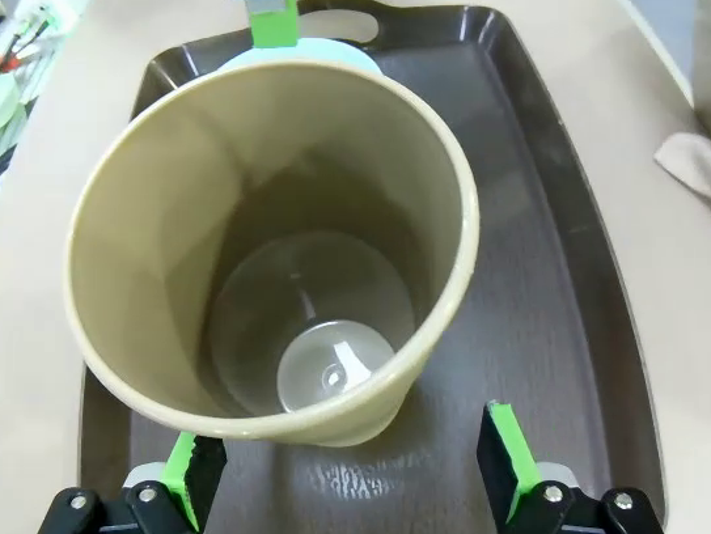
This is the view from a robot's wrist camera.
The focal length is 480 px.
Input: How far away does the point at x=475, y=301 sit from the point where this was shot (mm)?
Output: 244 mm
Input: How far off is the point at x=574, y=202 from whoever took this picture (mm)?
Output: 253 mm
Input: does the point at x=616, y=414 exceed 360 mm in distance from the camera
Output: No
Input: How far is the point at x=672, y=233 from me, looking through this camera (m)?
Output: 0.254 m
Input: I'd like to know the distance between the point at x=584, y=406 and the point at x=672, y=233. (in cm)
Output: 13.1 cm
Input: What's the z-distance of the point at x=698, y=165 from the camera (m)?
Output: 0.273 m
